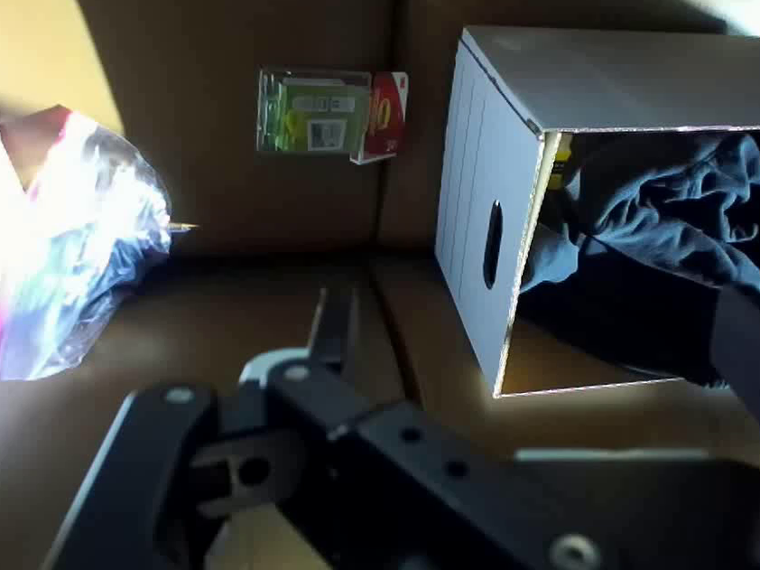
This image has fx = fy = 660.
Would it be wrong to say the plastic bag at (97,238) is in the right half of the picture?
Yes.

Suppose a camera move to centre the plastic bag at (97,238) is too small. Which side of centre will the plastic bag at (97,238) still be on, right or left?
Left.

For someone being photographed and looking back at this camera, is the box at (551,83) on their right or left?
Left.

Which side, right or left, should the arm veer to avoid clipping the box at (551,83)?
Left.

